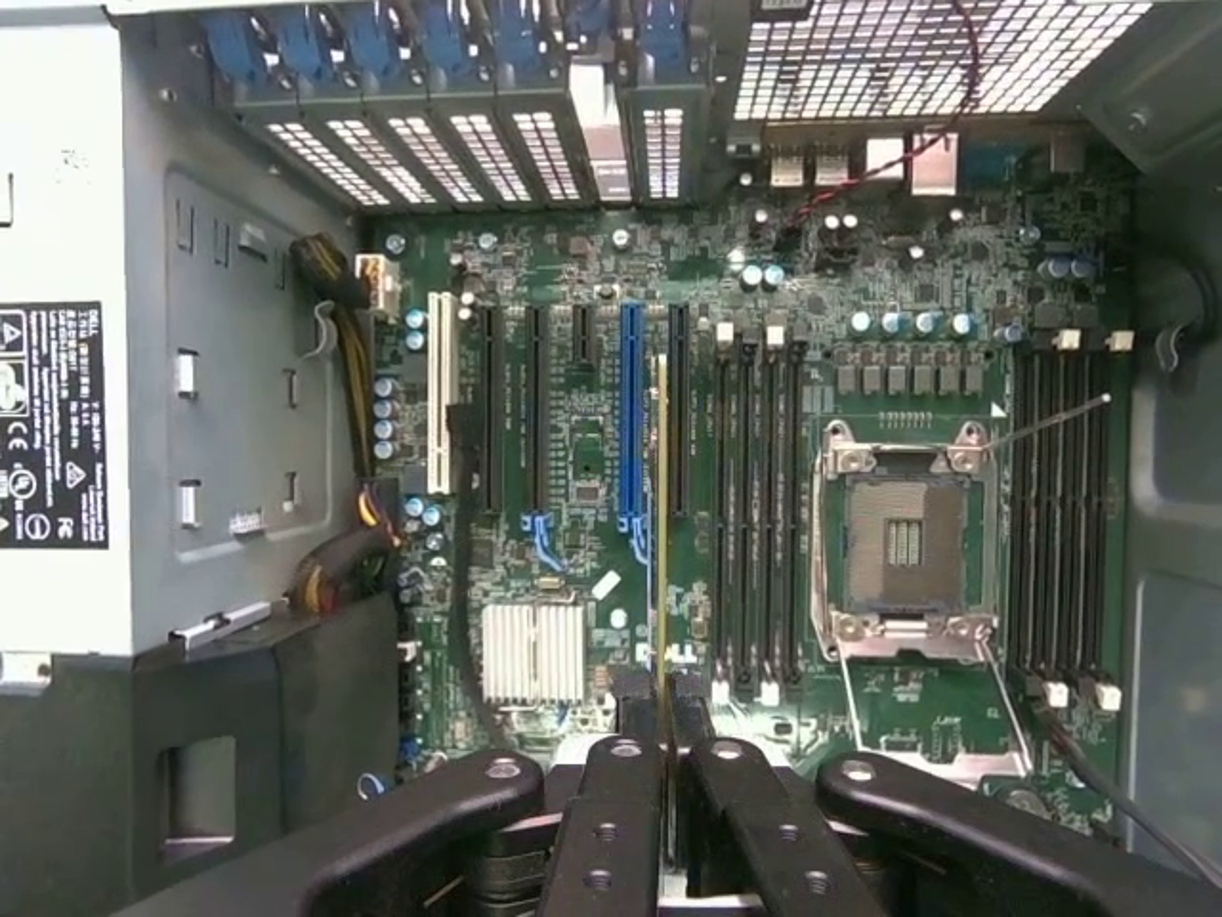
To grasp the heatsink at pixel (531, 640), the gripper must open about 4 centimeters.
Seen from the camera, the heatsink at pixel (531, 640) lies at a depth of 33 centimeters.
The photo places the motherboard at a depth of 32 centimeters.
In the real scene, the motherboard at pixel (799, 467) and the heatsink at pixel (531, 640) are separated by 14 centimeters, point to point.
